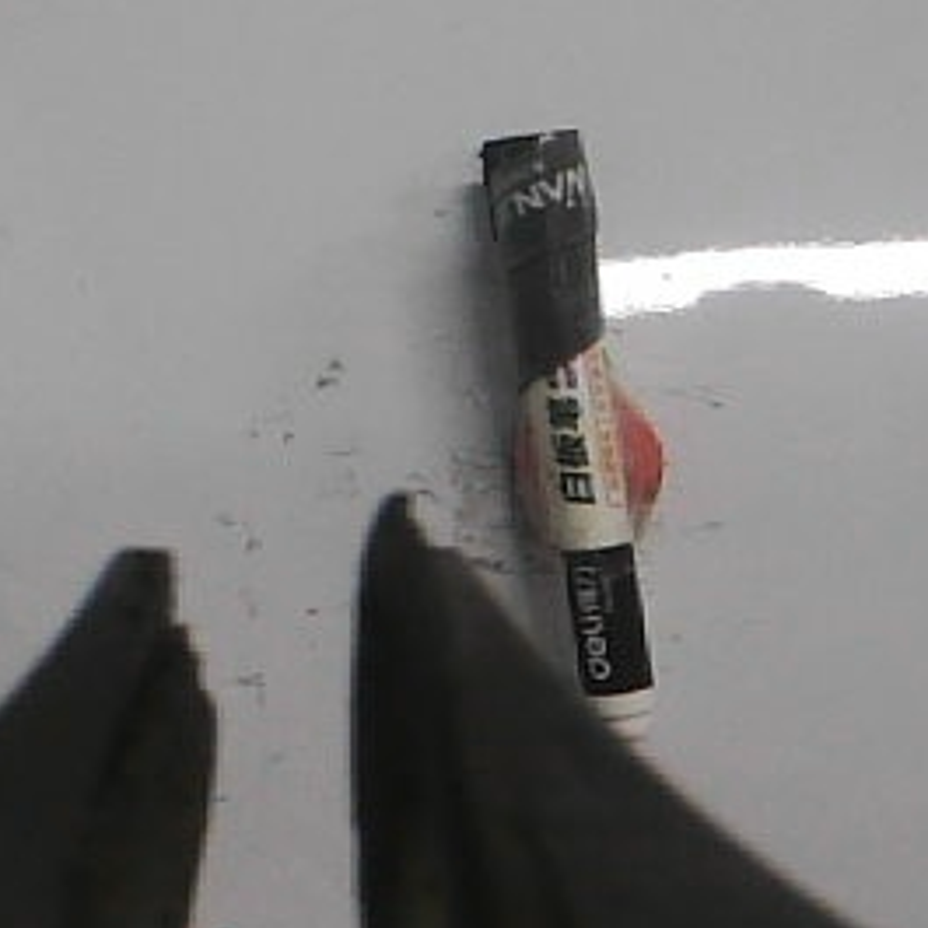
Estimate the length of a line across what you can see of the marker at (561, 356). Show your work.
True span ≈ 11.3 cm
Endpoints: (504, 136), (650, 699)
Span in pixels = √((650 − 504)² + (699 − 136)²) = 582 px
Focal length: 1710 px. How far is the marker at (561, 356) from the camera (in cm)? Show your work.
Distance = focal length × true span ÷ span in pixels = 1710 × 11.3 ÷ 582 = 33.2 cm
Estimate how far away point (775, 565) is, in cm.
35.4
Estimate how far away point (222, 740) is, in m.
0.361
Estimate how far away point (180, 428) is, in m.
0.365
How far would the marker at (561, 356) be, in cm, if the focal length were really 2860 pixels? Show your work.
Distance = focal length × true span ÷ span in pixels = 2860 × 11.3 ÷ 582 = 55.5 cm
